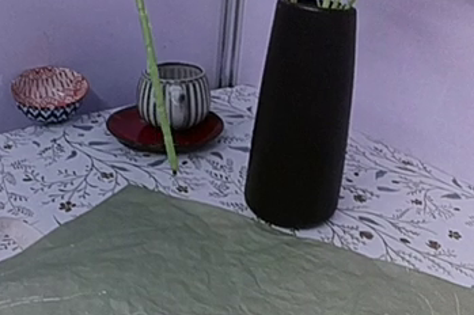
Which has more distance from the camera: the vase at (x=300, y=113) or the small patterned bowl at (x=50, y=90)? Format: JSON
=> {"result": "small patterned bowl"}
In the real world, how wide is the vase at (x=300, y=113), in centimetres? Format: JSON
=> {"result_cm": 8.7}
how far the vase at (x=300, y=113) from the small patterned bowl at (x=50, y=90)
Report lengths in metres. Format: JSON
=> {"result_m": 0.455}
